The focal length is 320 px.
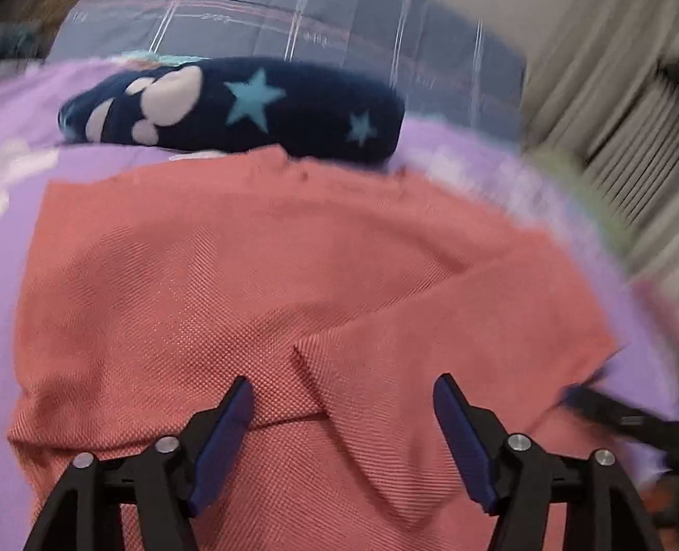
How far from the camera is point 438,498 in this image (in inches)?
4.15

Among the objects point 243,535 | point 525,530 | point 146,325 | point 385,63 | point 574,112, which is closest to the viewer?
point 525,530

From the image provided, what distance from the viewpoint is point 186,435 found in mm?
72

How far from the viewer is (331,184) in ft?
0.717

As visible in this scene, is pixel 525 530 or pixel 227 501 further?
pixel 227 501

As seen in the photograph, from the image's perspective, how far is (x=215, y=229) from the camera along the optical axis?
15.7 cm

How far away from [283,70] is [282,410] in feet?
0.849

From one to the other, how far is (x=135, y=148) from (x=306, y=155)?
15.2 cm

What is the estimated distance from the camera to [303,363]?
0.126 meters

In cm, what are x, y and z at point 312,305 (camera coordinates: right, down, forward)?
(-1.2, 1.4, 14.5)

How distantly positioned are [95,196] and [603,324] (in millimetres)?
434

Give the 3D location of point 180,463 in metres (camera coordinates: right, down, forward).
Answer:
(-0.041, 0.046, 0.062)

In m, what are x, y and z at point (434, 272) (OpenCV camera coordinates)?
(0.061, -0.003, 0.199)

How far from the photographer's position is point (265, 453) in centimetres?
10.0

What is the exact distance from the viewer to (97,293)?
110 millimetres

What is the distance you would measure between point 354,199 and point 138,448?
0.192m

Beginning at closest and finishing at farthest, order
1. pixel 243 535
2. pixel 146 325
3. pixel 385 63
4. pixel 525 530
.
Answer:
pixel 525 530 → pixel 243 535 → pixel 146 325 → pixel 385 63

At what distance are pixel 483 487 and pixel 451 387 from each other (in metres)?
0.042

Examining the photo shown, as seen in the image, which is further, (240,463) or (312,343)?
(312,343)

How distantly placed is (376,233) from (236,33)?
685 mm

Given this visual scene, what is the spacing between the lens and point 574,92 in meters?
0.967

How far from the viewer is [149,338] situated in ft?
0.359
